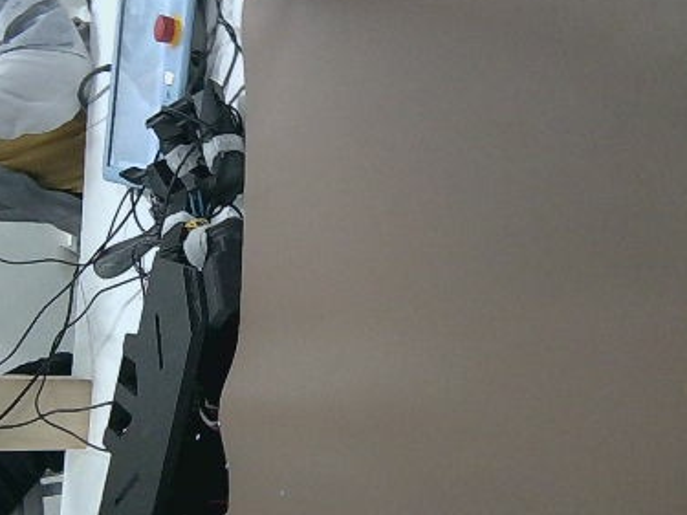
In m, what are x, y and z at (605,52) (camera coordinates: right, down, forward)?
(0.110, -0.086, 0.367)

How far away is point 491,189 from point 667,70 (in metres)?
0.10

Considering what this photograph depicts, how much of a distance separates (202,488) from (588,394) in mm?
364

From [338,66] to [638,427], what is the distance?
292 mm

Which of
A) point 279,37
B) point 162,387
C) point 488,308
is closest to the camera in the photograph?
point 488,308

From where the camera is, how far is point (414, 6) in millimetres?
473

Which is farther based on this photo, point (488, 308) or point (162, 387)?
point (162, 387)

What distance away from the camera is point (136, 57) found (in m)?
1.04

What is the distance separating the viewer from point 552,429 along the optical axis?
1.215 feet

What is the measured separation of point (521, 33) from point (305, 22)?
0.20 meters

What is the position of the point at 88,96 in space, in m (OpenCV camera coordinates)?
(-0.389, -0.247, 1.287)

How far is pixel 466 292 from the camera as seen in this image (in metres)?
0.42

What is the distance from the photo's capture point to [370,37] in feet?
1.65

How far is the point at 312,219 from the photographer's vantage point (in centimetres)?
53.9

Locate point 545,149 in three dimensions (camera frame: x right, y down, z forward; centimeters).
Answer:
(9.0, -4.8, 38.8)

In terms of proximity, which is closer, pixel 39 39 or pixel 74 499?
pixel 74 499

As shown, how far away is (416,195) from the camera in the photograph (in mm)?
457

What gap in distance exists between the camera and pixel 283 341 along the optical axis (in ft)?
1.82

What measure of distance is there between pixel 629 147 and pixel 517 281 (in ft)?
0.26

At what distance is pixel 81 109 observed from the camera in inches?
54.20

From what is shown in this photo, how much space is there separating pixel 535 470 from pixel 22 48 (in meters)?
1.12

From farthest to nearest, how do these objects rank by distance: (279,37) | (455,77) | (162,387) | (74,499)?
(74,499) > (162,387) > (279,37) > (455,77)

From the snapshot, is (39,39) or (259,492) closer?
(259,492)
